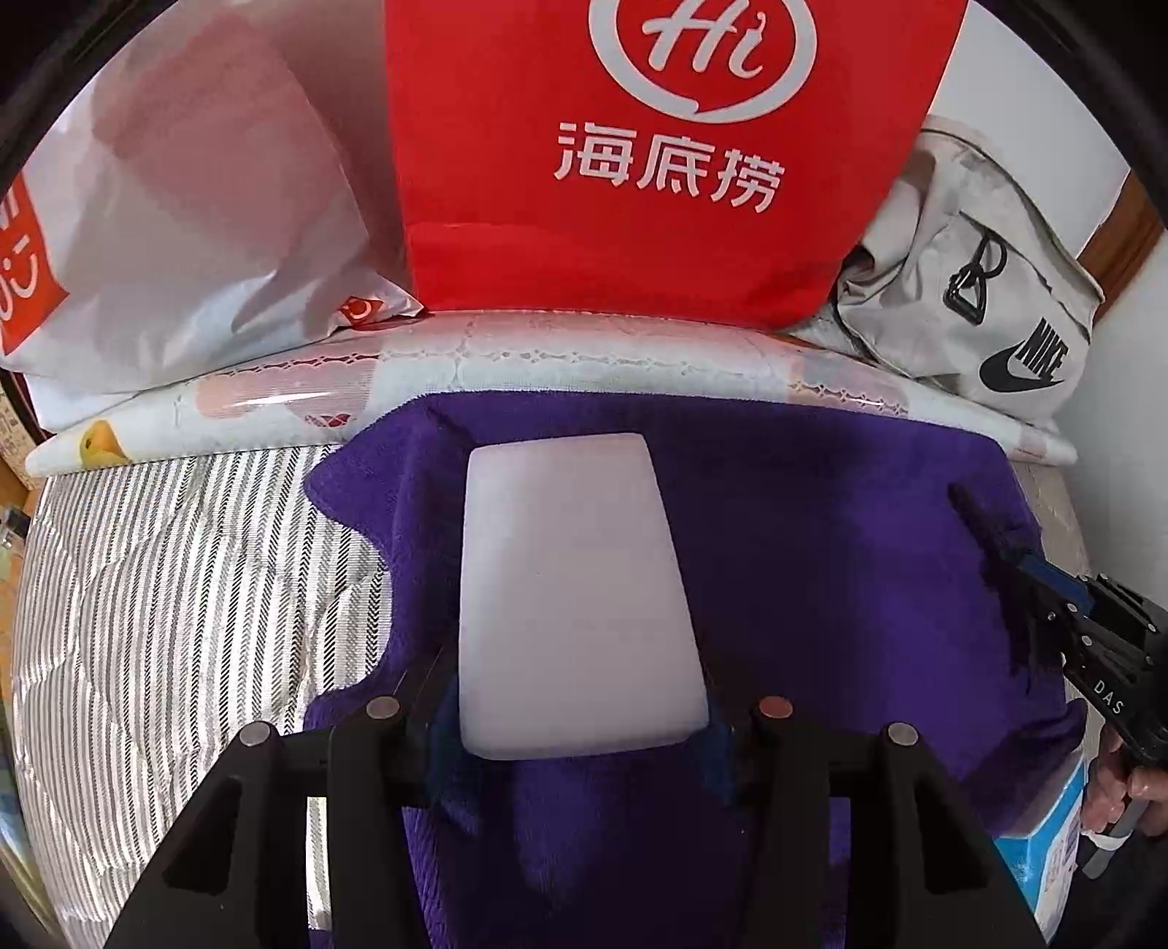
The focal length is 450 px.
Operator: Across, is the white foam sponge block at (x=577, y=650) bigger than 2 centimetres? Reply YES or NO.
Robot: YES
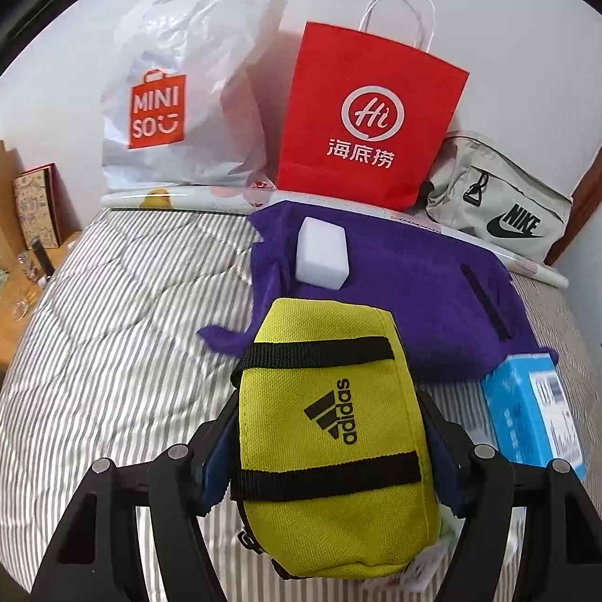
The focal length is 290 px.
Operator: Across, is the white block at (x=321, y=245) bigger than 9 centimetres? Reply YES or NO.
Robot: NO
